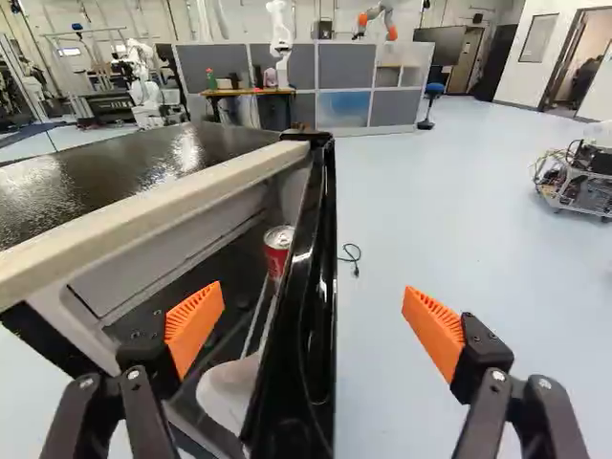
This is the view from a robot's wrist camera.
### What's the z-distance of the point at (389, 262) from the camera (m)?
roughly 1.35 m

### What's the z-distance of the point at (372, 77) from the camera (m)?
roughly 3.30 m

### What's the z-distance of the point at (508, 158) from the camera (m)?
roughly 2.84 m

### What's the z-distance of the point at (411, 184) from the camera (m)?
roughly 2.24 m

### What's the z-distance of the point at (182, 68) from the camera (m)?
roughly 2.72 m

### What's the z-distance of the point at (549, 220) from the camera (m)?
roughly 1.69 m

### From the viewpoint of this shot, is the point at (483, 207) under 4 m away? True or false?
true

